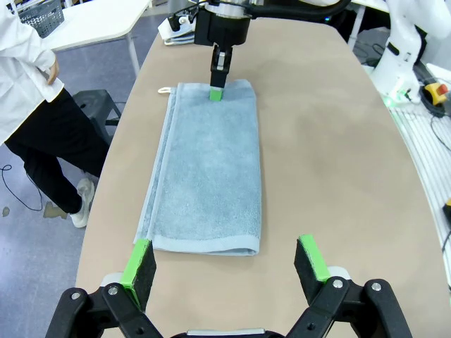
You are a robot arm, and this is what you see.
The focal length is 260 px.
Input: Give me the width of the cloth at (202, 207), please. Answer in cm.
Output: Probably around 17.2cm.
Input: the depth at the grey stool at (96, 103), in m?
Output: Depth: 1.215m.
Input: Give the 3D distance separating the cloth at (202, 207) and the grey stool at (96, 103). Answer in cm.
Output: Around 114.7cm, point to point.
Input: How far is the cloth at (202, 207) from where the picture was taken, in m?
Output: It's roughly 0.372m from the lens.
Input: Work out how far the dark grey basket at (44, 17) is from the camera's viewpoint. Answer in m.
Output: About 0.806m.
